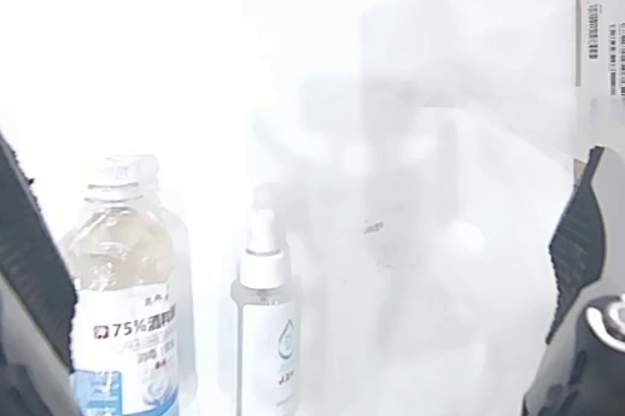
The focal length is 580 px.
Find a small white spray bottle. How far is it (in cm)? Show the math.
Location: (264, 328)
Opposite edges: (237, 318), (299, 316)
Span in the image = √((299 − 237)² + (318 − 316)²) = 62 px
Physical span ≈ 3.6 cm
Distance from the camera = focal length × physical span / span in the image = 580 × 3.6 / 62 = 33.7 cm
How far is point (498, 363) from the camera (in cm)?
38.5
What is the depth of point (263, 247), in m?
0.337
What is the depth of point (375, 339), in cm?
37.6
